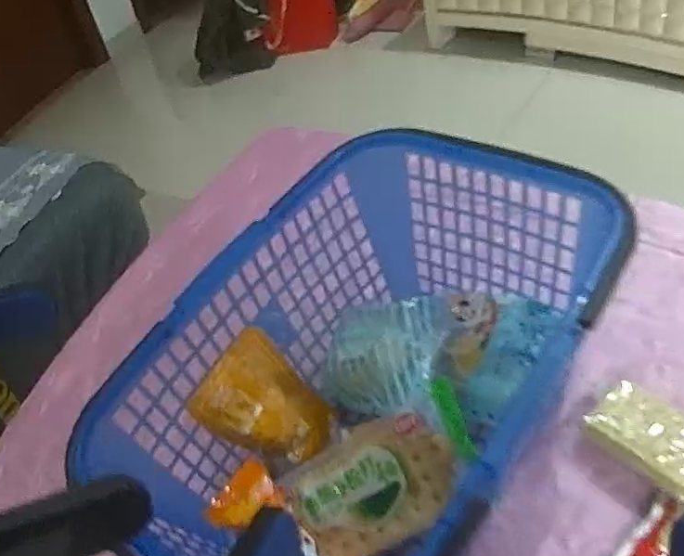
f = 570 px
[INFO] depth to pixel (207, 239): 0.53 meters.
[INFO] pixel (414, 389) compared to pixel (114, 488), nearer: Pixel (114, 488).
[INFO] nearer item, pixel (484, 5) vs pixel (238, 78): Pixel (484, 5).
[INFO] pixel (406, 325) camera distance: 0.32 meters.
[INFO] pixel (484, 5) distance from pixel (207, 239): 1.34 meters.
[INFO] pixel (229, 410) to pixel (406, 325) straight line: 0.11 meters.
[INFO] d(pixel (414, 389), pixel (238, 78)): 1.84 meters.
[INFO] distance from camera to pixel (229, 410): 0.30 meters.
